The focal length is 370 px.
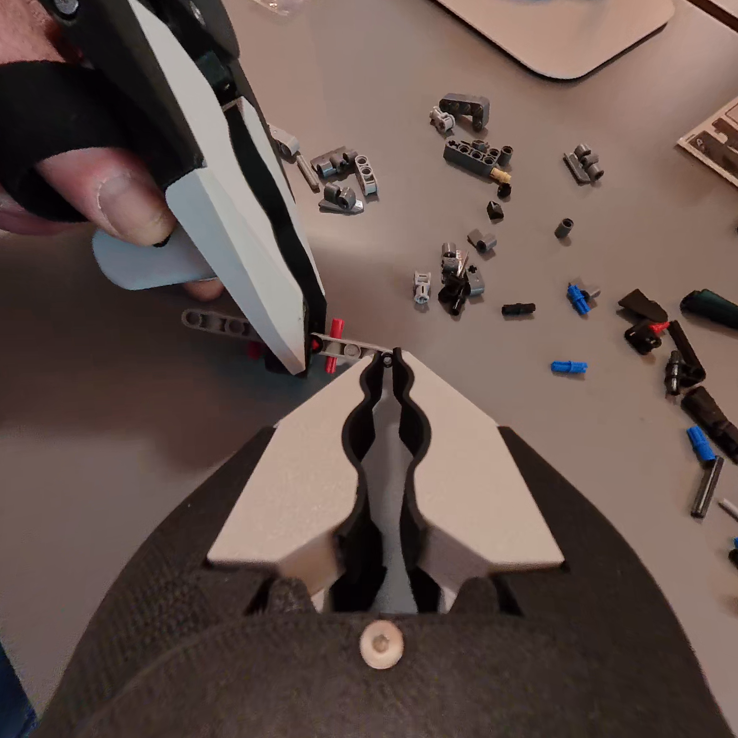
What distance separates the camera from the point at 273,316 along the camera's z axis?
0.396ft

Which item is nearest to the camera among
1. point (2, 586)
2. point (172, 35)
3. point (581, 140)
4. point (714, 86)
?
point (172, 35)

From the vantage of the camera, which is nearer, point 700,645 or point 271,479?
point 271,479

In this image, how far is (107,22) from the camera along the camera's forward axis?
0.088 meters

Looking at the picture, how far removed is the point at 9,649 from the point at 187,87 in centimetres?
18.8

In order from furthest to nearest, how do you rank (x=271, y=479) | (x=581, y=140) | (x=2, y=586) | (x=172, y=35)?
(x=581, y=140) → (x=2, y=586) → (x=172, y=35) → (x=271, y=479)

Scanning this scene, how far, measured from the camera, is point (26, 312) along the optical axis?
17.6 centimetres

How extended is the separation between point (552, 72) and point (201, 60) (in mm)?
242

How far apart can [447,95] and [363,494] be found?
0.857 ft

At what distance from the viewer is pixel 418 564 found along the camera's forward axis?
0.073 meters

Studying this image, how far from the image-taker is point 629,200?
22.1cm

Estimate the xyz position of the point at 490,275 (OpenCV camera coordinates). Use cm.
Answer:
(6.5, -4.8, 19.5)

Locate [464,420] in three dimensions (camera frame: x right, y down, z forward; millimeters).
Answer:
(25, 14, 95)

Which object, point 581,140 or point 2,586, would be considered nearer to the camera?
point 2,586

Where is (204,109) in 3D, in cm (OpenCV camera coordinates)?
(-4.6, -7.3, 11.2)

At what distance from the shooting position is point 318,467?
0.268 feet

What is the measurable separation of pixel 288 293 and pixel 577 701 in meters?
0.117

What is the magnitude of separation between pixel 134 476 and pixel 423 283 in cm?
15.2

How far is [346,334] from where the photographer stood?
0.586ft

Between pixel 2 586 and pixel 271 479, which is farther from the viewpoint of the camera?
pixel 2 586

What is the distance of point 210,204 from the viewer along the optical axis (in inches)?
4.13

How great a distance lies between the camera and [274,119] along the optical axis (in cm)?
23.3

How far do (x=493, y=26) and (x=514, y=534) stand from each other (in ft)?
1.159
